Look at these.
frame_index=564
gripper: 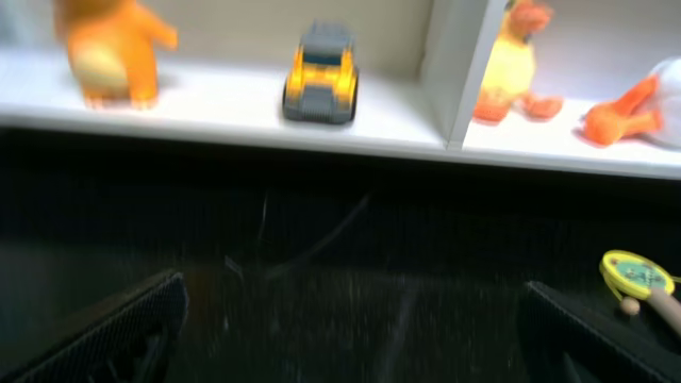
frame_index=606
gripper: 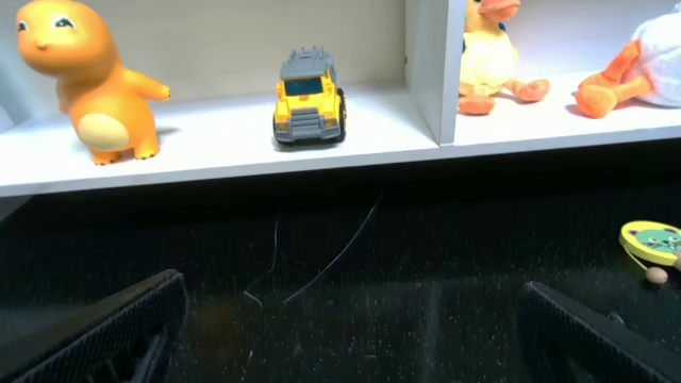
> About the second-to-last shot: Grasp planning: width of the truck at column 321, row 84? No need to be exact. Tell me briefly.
The truck at column 321, row 84 is approximately 6 centimetres in width.
